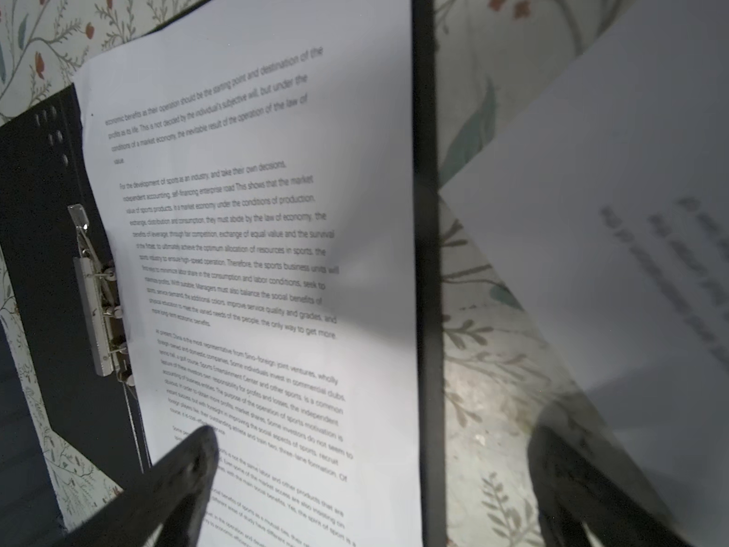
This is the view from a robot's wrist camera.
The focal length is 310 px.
Operator: Which one is more in the foreground, pixel <725, 409> or the files at <254, 226>?
Robot: pixel <725, 409>
Operator: Which is at less depth: pixel <267, 459> or pixel <226, 519>?
Robot: pixel <267, 459>
Operator: What distance separates pixel <334, 415> from the camera?
Robot: about 13.5 cm
Operator: What distance separates pixel <498, 461> from the camera?
Robot: about 10.3 cm
Operator: How far is the metal clip at <99, 304> located from pixel <380, 28>?
Robot: about 21.3 cm
Operator: Depth-wise, which is further back, the metal clip at <99, 304> or pixel <380, 28>?
Robot: the metal clip at <99, 304>
Operator: Tell me the distance from the camera to pixel <13, 501>.
Robot: about 46.4 cm
